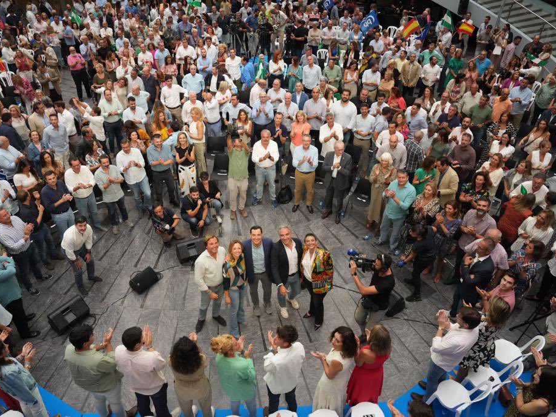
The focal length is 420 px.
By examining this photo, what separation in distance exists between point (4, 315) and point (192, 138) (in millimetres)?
4076

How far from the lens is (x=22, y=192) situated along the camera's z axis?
5.57 meters

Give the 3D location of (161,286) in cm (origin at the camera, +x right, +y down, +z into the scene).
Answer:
(-168, 113, 601)

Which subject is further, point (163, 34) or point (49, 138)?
point (163, 34)

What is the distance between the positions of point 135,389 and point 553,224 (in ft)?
17.6

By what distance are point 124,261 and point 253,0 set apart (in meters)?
13.4

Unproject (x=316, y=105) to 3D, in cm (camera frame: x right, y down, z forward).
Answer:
(73, -196, 803)

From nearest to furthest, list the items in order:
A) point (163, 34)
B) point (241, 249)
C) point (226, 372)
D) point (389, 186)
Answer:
point (226, 372) < point (241, 249) < point (389, 186) < point (163, 34)

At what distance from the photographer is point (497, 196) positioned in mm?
7145

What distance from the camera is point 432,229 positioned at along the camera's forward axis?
18.2 ft

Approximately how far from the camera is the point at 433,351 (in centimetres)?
411

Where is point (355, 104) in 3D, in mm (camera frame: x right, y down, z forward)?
(1721, -2308, 9380)

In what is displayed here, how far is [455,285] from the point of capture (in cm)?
611

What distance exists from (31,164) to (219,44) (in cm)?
685

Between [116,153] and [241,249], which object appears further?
[116,153]

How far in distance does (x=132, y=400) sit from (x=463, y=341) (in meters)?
3.47

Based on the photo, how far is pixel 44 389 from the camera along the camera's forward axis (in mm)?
4620

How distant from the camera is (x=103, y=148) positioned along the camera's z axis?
27.4ft

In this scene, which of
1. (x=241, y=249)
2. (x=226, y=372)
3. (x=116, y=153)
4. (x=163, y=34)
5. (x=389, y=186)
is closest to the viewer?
(x=226, y=372)

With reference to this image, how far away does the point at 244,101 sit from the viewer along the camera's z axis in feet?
31.9

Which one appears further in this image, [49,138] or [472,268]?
[49,138]

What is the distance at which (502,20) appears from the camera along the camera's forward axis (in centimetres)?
1395

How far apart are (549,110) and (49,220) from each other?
905 centimetres
